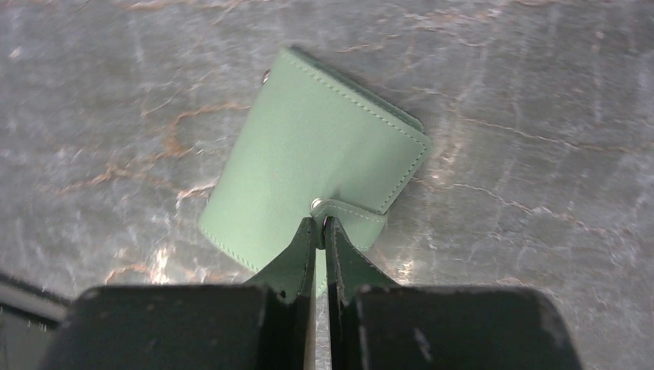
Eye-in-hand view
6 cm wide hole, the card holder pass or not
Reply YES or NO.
NO
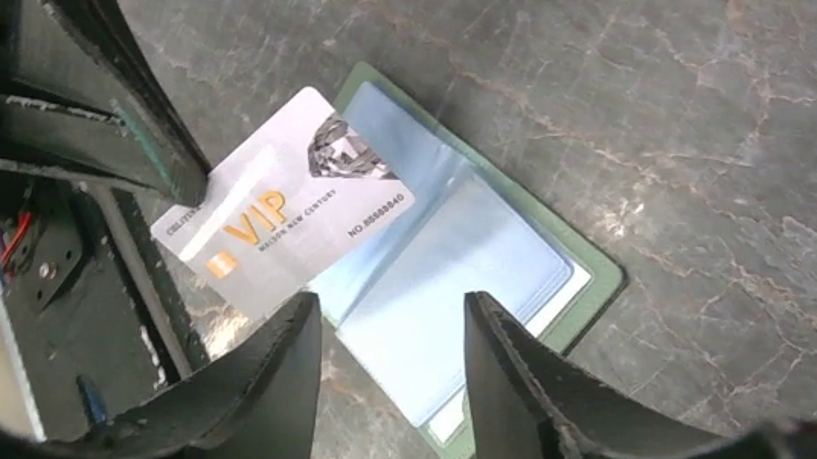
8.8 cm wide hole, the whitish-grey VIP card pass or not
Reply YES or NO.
YES
